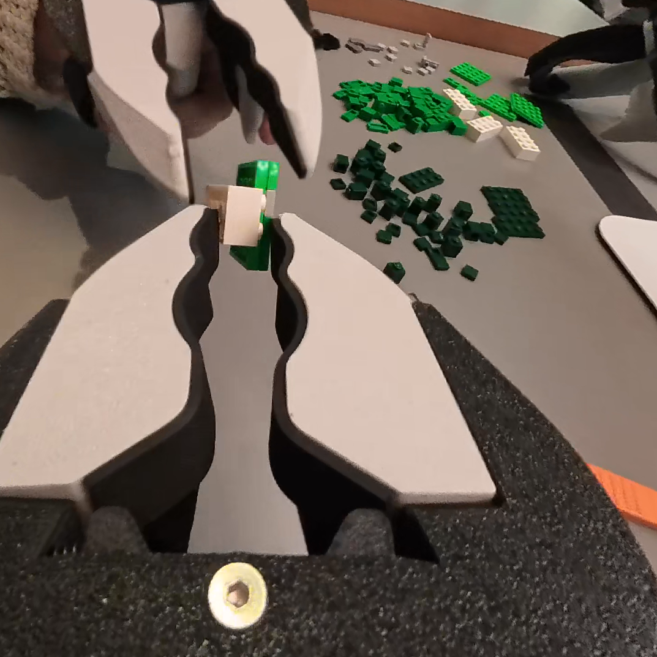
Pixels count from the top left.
lens-to-surface at 80,378 distance - 0.074 m
closer to camera (the surface at 101,488 vs the surface at 521,196) - the surface at 101,488
the surface at 630,171 depth estimate - 0.461 m
the surface at 655,63 to the surface at 630,171 dist - 0.086 m
